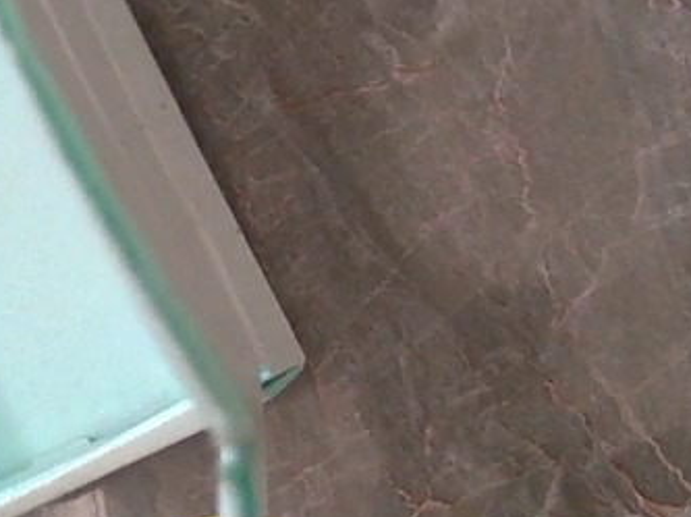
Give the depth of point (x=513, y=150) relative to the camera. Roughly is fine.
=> 21 centimetres
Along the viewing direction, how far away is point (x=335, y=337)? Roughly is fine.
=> 21 centimetres
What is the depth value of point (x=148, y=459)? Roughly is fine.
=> 22 centimetres
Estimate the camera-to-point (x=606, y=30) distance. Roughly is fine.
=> 21 centimetres
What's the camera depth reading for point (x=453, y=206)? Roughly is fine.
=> 21 centimetres
